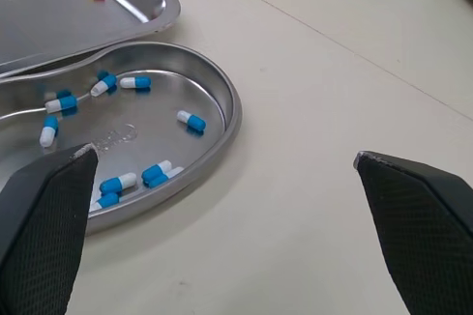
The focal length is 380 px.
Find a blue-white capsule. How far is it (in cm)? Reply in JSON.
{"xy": [114, 185], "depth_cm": 19.7}
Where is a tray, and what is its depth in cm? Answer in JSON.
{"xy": [133, 128], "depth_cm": 24.4}
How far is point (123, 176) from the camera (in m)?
0.20
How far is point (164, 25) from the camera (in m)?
0.29
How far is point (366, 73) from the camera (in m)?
0.32
